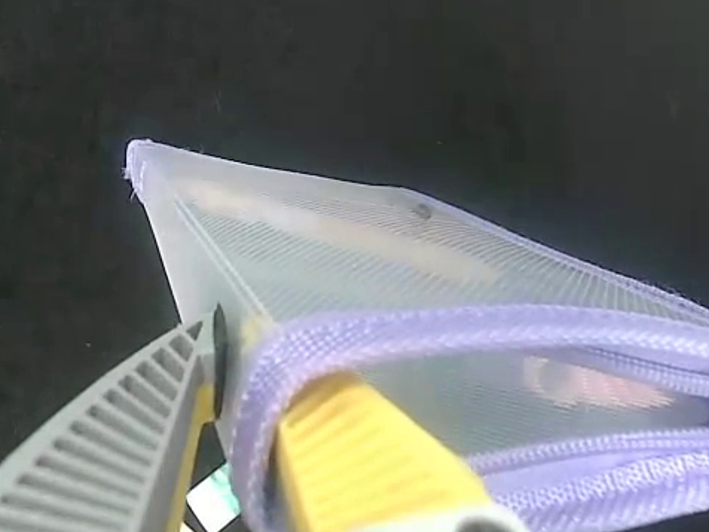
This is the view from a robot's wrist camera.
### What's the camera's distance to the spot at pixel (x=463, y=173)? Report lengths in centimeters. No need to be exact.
34 centimeters

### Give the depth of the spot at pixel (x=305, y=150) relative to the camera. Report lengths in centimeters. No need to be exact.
31 centimeters

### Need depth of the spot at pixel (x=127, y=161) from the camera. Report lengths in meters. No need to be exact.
0.27 meters

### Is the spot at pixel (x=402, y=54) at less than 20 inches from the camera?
Yes

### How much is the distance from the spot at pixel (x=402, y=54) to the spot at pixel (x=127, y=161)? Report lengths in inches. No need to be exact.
6 inches

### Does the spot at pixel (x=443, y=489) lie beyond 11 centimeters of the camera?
No

